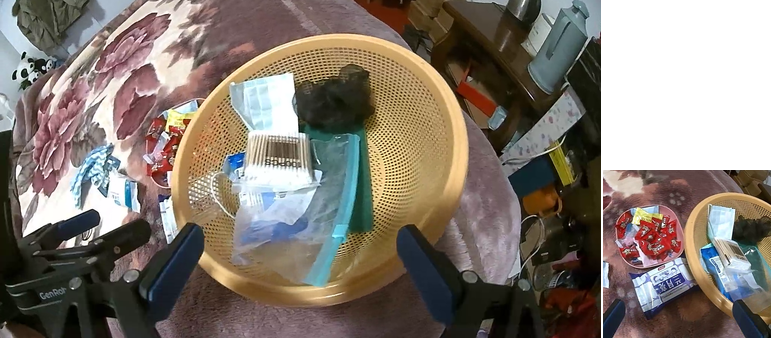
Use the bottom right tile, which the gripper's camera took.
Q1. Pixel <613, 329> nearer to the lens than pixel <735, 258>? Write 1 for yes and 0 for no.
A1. 1

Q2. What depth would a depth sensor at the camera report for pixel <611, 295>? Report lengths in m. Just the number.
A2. 0.207

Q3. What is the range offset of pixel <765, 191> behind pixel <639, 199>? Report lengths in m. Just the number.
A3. 0.454

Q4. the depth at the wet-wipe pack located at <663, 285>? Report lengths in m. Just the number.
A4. 0.231

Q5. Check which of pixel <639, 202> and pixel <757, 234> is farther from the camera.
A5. pixel <639, 202>

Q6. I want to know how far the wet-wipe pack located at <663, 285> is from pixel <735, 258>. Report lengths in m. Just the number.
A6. 0.143

